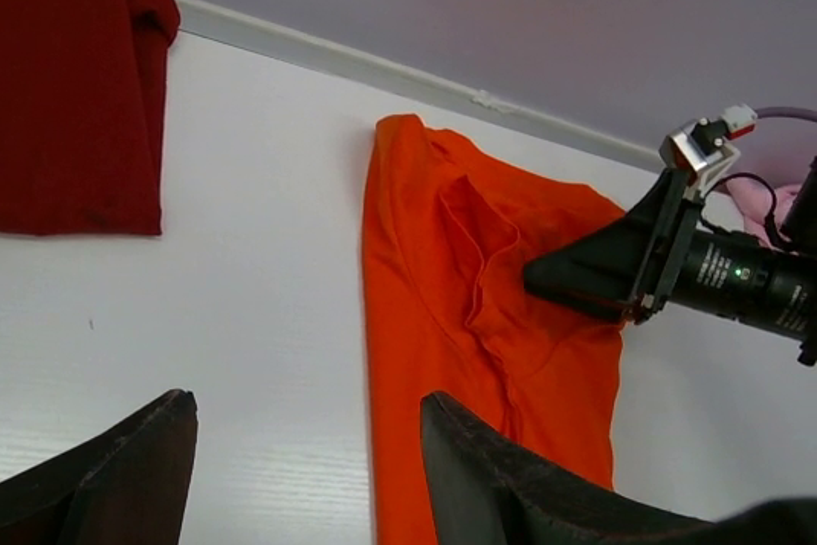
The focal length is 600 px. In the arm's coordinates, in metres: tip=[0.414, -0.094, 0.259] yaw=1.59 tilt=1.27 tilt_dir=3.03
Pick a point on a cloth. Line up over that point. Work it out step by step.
Cloth: at (3, 81)
Spot straight below the gripper: (174, 492)
Error right in the image ~ -0.128 m
Error up in the image ~ 0.230 m
Image right, in the arm's axes = (cos(yaw), sin(yaw)) = (cos(1.59), sin(1.59)) = (-0.019, 1.000)
Image up, in the arm's axes = (-sin(yaw), cos(yaw)) = (-1.000, -0.019)
Move = error right * image right + error up * image up = -0.128 * (-0.019, 1.000) + 0.230 * (-1.000, -0.019) = (-0.228, -0.132) m
Target = tip + move = (0.414, -0.094) + (-0.228, -0.132) = (0.186, -0.226) m
Length of the move = sqrt((-0.228)**2 + (-0.132)**2) = 0.263 m
Lined up to begin with (within 0.02 m)? 0.263 >= 0.02, so no
